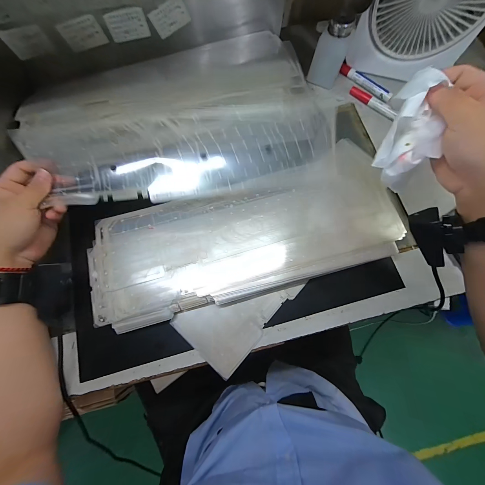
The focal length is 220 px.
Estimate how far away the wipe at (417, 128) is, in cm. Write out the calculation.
Endpoints: (434, 67), (395, 190)
Physical span ≈ 14.1 cm
Apparent span = sqrt((434 - 395)^2 + (190 - 67)^2) = 129 px
Depth = focal length * physical span / apparent span = 220 * 14.1 / 129 = 24.0 cm
